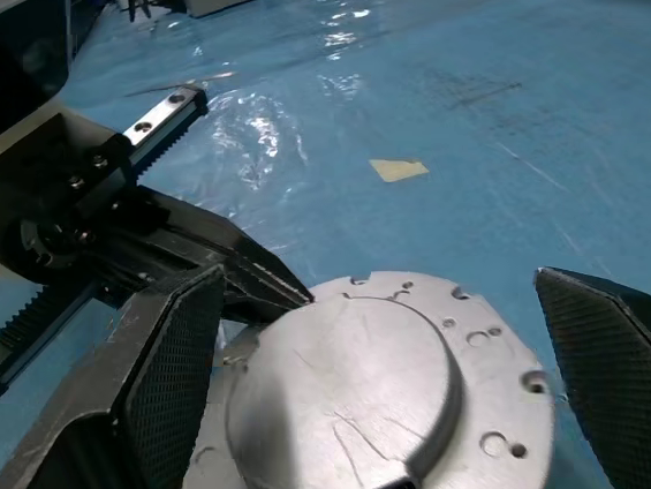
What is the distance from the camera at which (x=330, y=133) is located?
0.32 metres

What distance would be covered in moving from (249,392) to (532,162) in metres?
0.20

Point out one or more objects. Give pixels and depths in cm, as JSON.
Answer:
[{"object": "small yellowish scrap", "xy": [398, 170], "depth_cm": 26.0}]

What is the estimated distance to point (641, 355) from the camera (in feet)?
0.22

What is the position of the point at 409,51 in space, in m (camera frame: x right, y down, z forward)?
(0.075, -0.172, 0.400)

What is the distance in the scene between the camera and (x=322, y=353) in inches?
4.37

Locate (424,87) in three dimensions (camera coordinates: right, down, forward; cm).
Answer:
(7.5, -11.8, 34.0)

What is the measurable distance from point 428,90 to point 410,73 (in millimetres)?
40

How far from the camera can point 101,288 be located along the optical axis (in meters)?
0.15

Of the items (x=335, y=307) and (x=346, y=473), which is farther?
(x=335, y=307)

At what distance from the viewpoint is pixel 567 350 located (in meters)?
0.09

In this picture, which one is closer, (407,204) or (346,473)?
(346,473)

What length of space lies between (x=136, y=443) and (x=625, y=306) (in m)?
0.08

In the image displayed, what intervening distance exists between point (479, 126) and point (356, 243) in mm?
125

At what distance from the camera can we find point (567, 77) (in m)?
0.30

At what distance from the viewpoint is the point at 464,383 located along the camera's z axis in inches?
4.01

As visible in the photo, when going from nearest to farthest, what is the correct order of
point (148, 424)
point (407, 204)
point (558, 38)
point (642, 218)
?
point (148, 424), point (642, 218), point (407, 204), point (558, 38)

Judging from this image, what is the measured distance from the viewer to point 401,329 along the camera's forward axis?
0.363 feet
